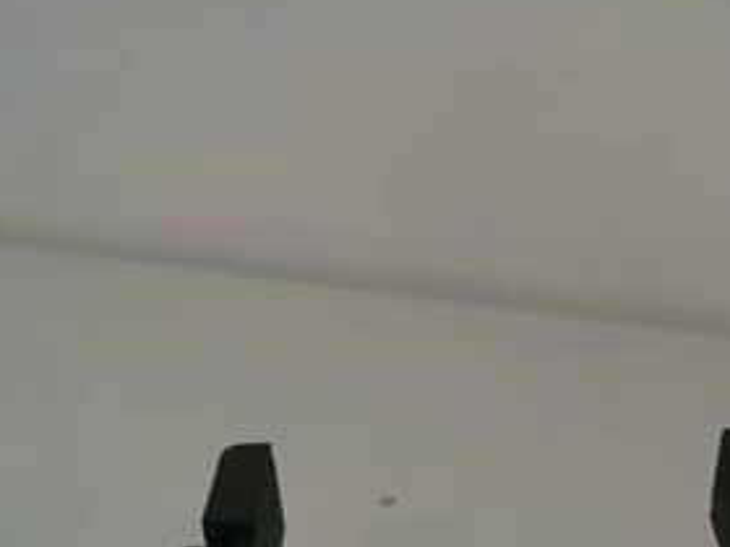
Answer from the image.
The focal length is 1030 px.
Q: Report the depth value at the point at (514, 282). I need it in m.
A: 0.506 m
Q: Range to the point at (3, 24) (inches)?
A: 20.4 in
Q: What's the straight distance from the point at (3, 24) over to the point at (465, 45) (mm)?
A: 227 mm
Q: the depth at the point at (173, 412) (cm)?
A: 45.7 cm
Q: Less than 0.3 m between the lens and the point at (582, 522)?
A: nope
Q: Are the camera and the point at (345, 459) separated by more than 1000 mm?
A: nope
